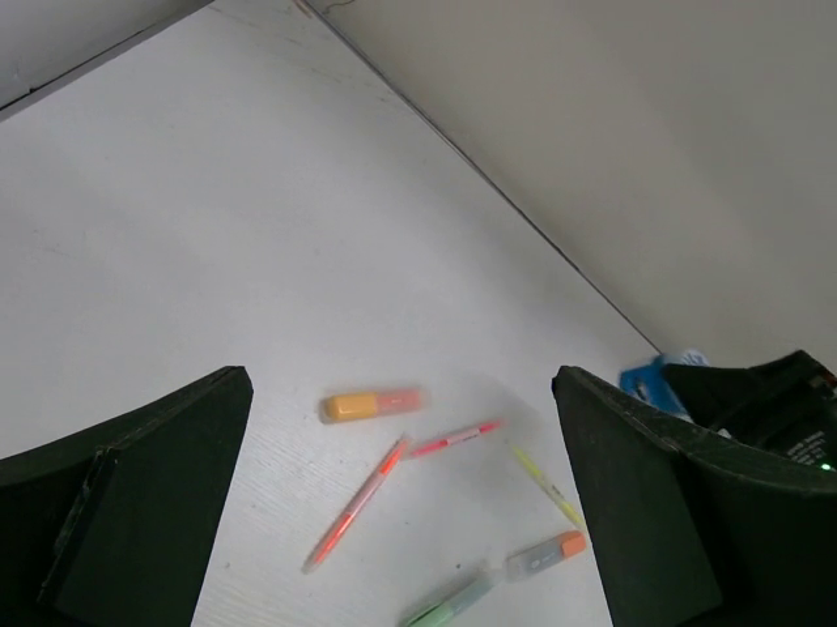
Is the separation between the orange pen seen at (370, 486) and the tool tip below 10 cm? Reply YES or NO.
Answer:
NO
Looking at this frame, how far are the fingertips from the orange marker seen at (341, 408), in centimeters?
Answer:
32.4
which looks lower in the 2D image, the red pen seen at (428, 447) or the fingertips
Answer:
the red pen seen at (428, 447)
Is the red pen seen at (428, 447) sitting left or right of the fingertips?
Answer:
right
